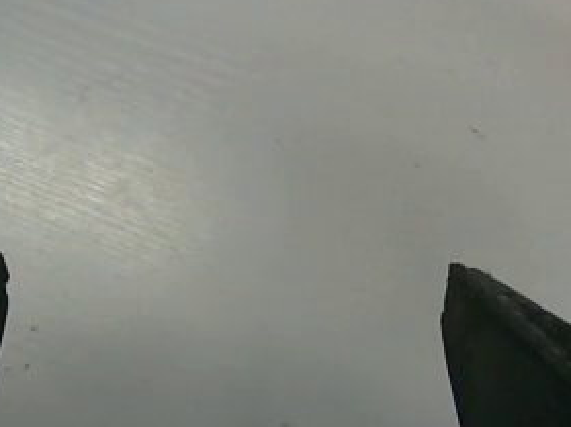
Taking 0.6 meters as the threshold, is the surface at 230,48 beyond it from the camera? no
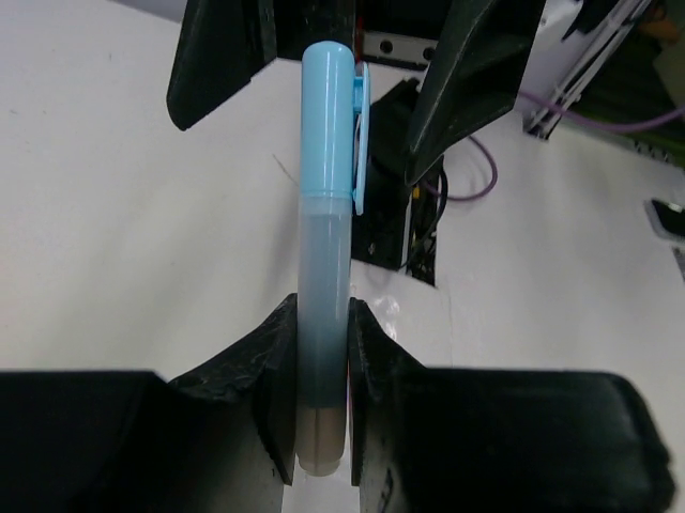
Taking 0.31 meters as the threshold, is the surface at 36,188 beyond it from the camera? yes
